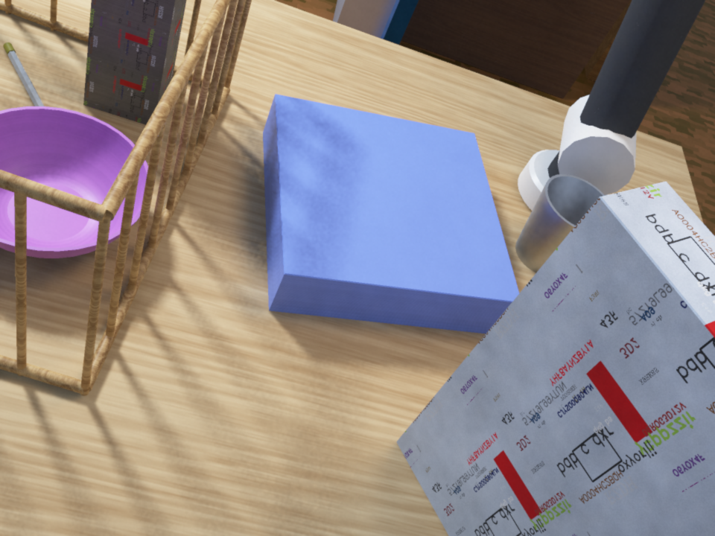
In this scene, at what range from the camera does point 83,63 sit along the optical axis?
0.779m

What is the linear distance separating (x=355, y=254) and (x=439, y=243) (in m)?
0.090

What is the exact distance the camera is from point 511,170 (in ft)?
2.970

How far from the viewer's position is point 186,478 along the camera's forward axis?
0.551 meters

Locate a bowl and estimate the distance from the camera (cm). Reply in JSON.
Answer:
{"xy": [65, 166], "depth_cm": 67.6}

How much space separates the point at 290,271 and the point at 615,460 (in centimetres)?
30.1

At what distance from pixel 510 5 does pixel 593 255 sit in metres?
1.815

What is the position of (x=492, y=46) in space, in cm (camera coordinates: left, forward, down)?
(-38.5, 216.2, -63.0)

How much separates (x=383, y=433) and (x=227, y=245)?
22.1cm

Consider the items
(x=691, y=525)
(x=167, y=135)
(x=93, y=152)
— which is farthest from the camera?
(x=167, y=135)

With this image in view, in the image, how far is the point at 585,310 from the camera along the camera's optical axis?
1.405 feet

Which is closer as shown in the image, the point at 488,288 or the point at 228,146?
the point at 488,288

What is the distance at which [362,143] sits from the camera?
75.9 cm

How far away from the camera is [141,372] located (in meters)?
0.590

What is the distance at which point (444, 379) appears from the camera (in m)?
0.682

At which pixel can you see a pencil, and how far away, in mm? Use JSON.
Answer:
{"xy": [22, 74], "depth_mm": 730}

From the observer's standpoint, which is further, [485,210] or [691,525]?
[485,210]

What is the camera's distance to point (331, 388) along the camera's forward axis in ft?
2.090

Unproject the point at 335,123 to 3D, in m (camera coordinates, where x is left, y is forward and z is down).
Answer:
(0.022, 0.764, -0.145)
